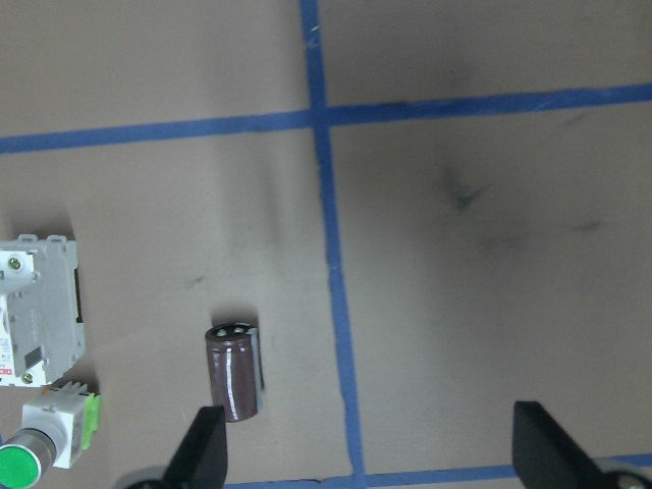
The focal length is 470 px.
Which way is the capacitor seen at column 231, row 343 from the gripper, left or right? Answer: Left
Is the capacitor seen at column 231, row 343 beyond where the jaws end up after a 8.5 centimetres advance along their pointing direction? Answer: Yes
